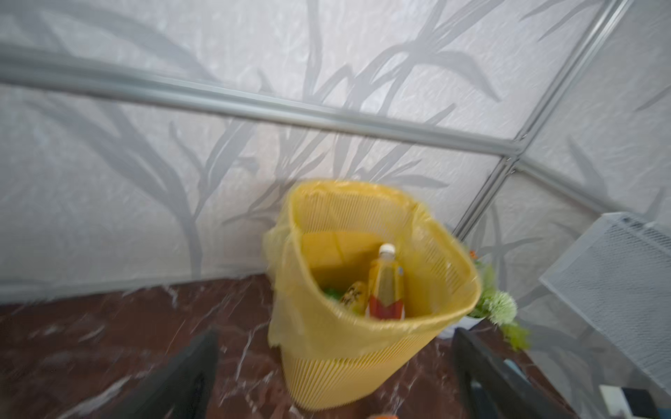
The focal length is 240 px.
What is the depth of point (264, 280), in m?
0.58
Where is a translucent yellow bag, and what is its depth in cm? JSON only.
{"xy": [343, 351], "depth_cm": 24.5}
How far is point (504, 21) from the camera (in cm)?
45.6
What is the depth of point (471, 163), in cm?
66.6
